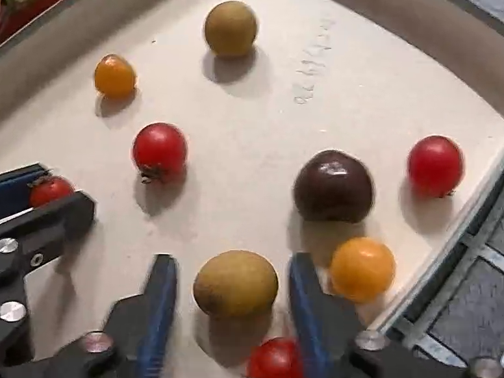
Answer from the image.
The real-world width of the tan-yellow round fruit at <234, 284> is close to 1.0 in.
